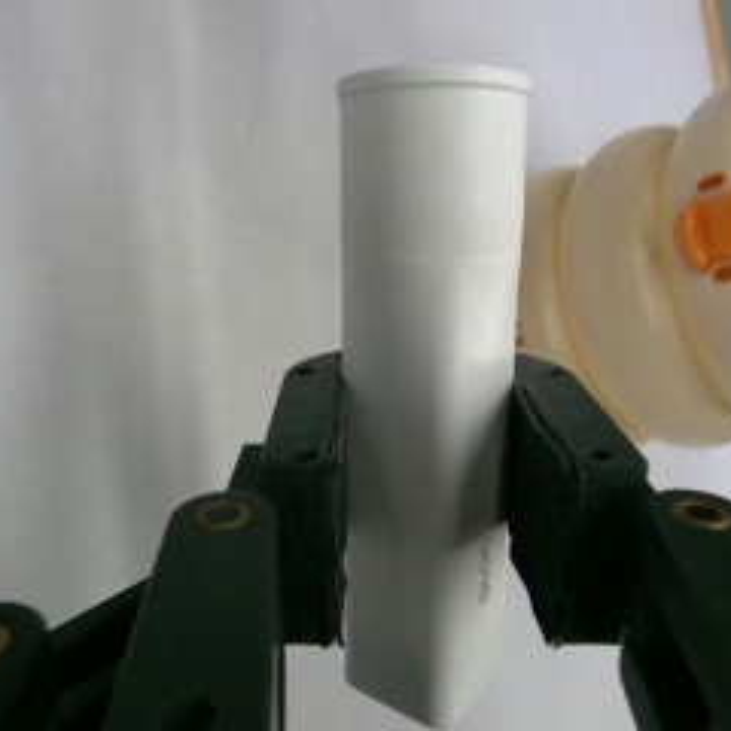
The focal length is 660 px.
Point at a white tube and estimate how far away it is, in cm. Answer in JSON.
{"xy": [430, 306], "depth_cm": 8.2}
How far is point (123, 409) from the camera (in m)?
0.143
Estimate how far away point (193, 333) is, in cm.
15.6
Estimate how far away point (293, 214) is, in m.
0.181
